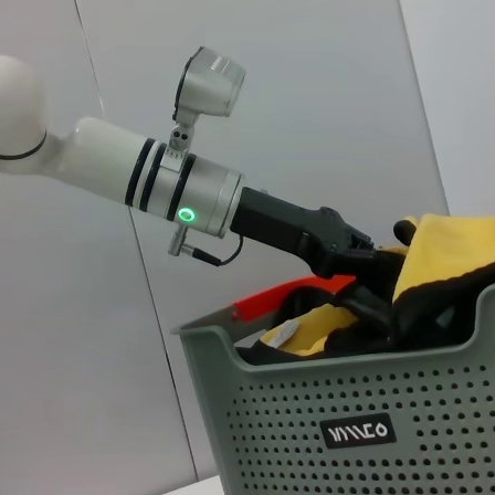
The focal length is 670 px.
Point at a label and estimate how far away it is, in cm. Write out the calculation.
Location: (368, 430)
Opposite edges: (356, 417), (360, 445)
Span in the image = √((360 - 356)² + (445 - 417)²) = 28 px
Physical span ≈ 2.2 cm
Depth = focal length · physical span / span in the image = 670 · 2.2 / 28 = 52.6 cm
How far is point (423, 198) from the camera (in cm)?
86.0
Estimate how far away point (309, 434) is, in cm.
50.8
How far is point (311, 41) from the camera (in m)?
0.819
